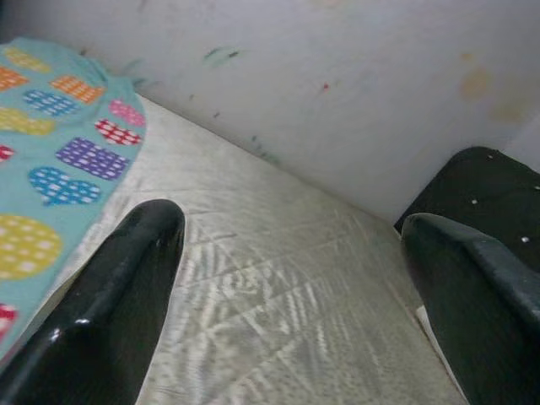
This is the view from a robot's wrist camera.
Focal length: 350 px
Of the spot at pixel x=194, y=326 and the spot at pixel x=437, y=324, which lies nearer to the camera?
=> The spot at pixel x=437, y=324
What's the distance from my viewpoint to the spot at pixel x=312, y=386? Give it in inches.
=> Approximately 23.1 inches
What's the camera's distance to the spot at pixel x=230, y=165? Give it in inches.
=> Approximately 47.2 inches
What is the depth value of the spot at pixel x=45, y=57? Give it in inches.
=> Approximately 40.8 inches
Compared with the spot at pixel x=195, y=223, is the spot at pixel x=278, y=337 farther from the camera? True or false?
=> False
I'd like to know the distance between the spot at pixel x=230, y=165 and the spot at pixel x=278, y=337. Give it in inches.
=> Approximately 27.4 inches
Give the 3D distance separating the spot at pixel x=194, y=326 and the spot at pixel x=312, y=386. Give it in inches.
=> Approximately 9.0 inches
